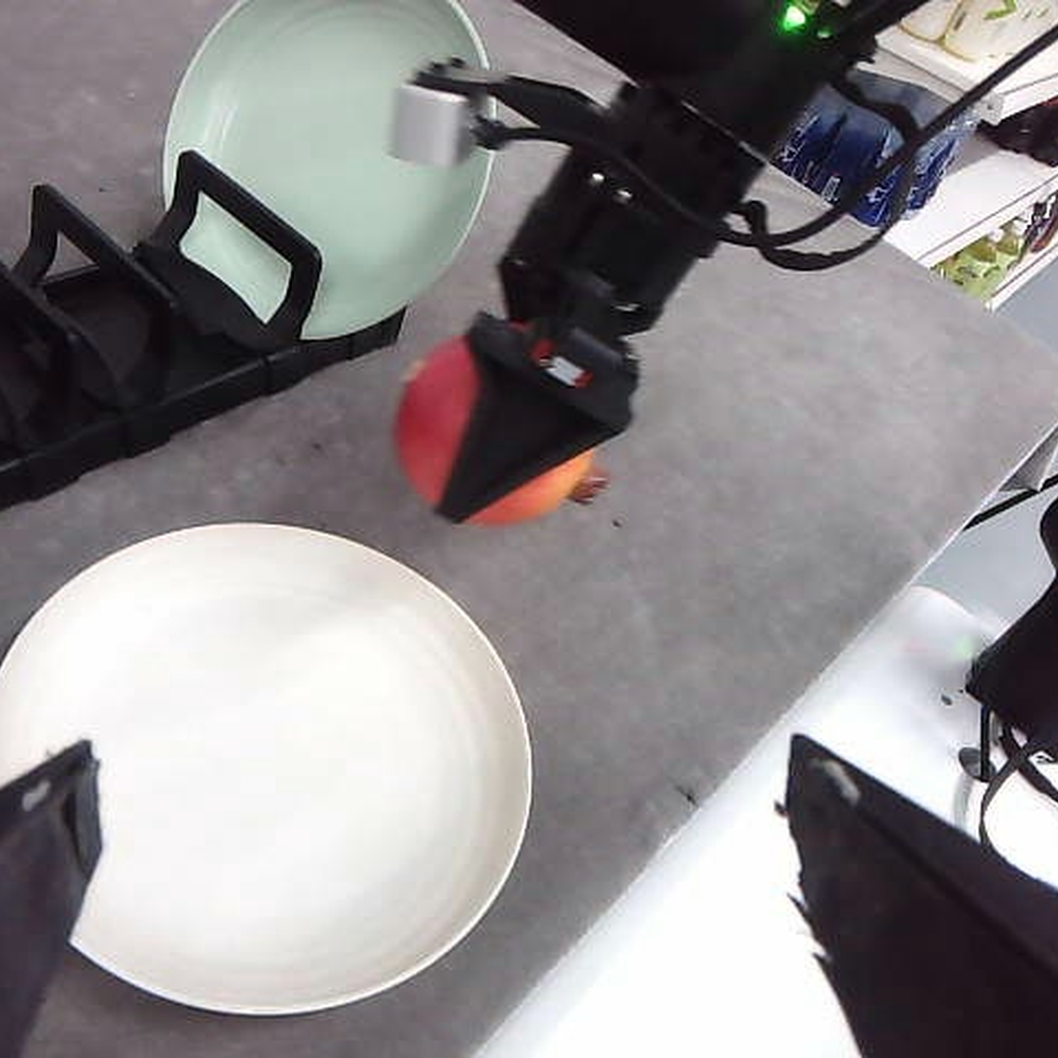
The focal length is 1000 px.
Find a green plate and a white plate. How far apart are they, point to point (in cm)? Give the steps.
Green plate: at (287, 98), depth ≈ 56.9 cm
White plate: at (300, 717), depth ≈ 40.9 cm
Gap across the image ≈ 32.2 cm
Depth gap = 56.9 − 40.9 = 16.0 cm
Total distance = √(gap across the image² + depth gap²) = √(32.2² + 16.0²) = 36.0 cm
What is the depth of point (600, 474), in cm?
57.5
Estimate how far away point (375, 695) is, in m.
0.42
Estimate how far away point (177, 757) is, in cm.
38.2
